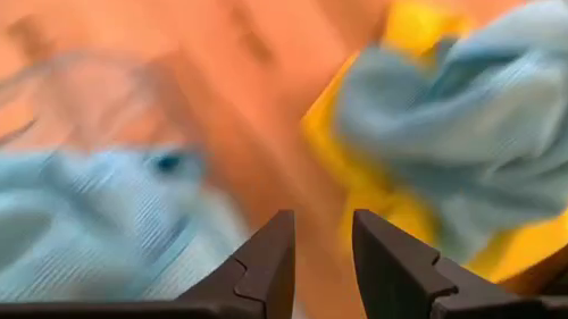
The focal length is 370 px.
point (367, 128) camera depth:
20.2 cm
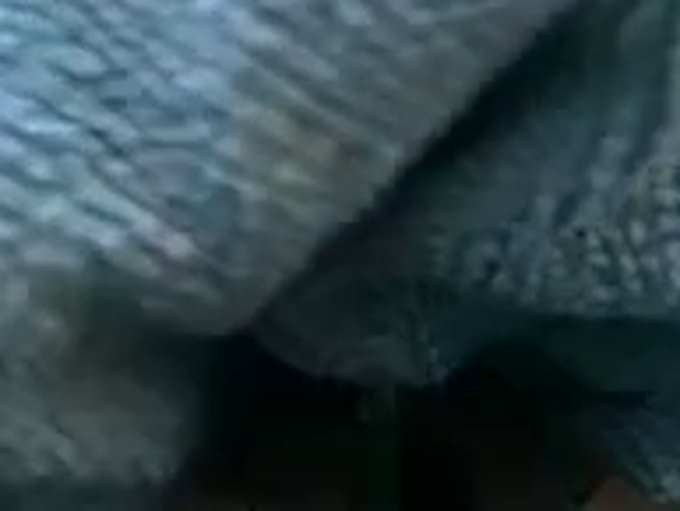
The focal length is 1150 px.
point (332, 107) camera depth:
6.5 cm
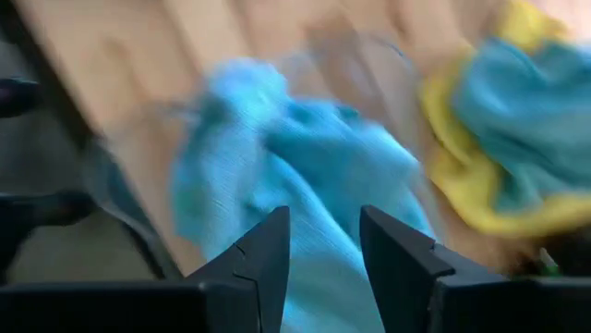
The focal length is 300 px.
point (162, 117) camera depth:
24.2 cm
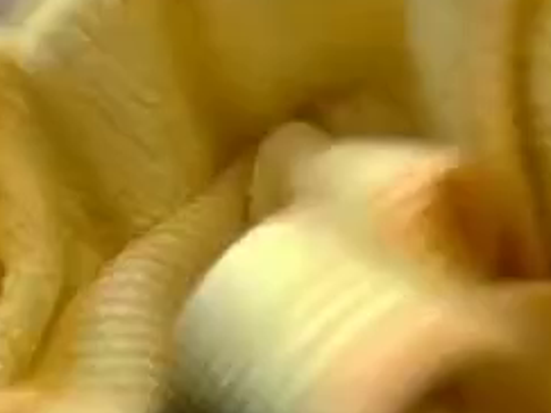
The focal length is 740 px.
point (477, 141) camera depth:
9.4 cm
